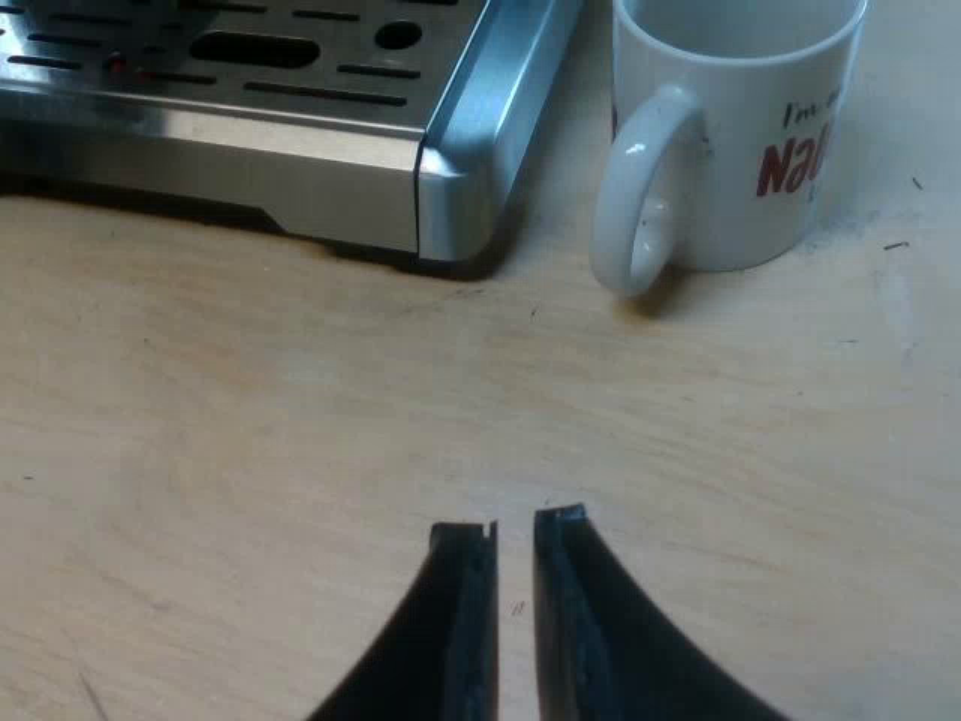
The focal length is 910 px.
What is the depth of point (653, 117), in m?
0.28
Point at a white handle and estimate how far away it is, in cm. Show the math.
Pixel: (632, 248)
Endpoints: (621, 295), (662, 87)
Span in pixels = sqrt((662 - 621)^2 + (295 - 87)^2) = 212 px
Physical span ≈ 6.8 cm
Depth = focal length * physical span / span in pixels = 910 * 6.8 / 212 = 29.2 cm
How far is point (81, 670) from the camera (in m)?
0.28
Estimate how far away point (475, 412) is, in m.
0.32
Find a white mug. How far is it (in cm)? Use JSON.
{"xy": [729, 86], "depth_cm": 28.1}
